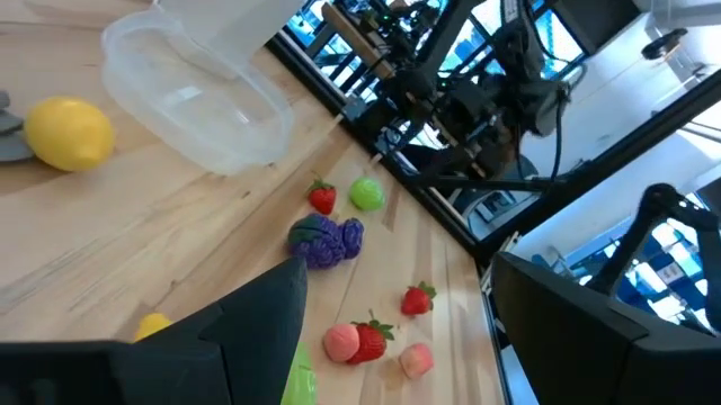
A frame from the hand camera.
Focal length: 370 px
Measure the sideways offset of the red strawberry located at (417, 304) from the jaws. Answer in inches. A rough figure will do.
right by 2in

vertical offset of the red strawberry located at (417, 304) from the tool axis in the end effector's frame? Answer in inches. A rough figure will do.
down by 8in

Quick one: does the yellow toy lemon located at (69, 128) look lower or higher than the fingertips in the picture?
higher

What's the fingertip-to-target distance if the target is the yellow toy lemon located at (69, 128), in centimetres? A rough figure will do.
around 22cm

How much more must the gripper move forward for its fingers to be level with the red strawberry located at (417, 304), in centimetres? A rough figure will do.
around 27cm

